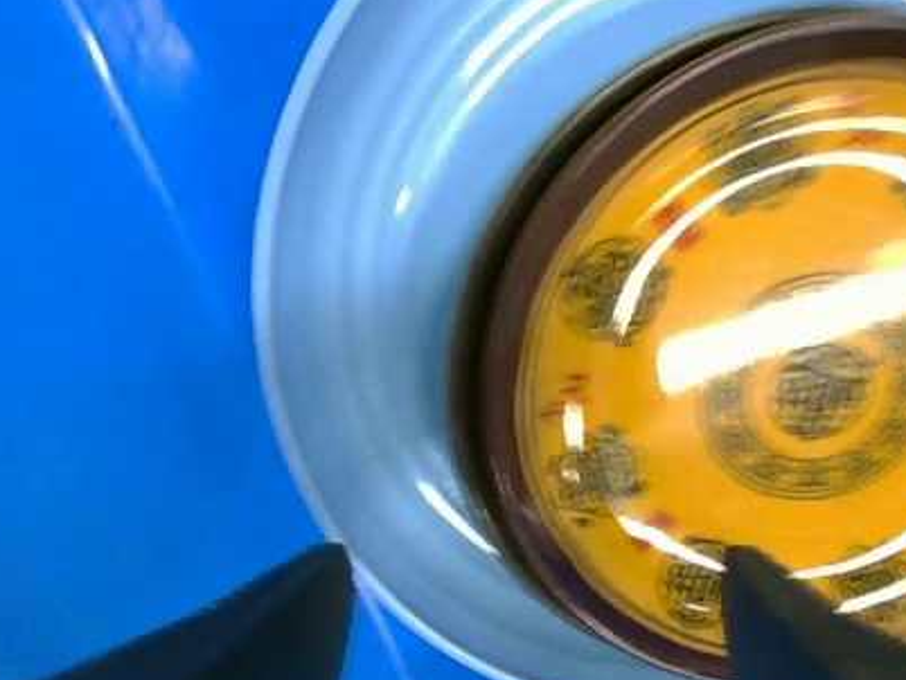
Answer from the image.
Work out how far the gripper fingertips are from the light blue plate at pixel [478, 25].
about 3.9 inches
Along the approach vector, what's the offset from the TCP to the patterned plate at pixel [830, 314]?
about 2.7 inches
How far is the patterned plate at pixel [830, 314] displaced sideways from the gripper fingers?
right: 2.4 inches
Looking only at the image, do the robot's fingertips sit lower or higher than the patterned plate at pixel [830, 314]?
lower
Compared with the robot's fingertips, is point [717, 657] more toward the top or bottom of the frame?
bottom
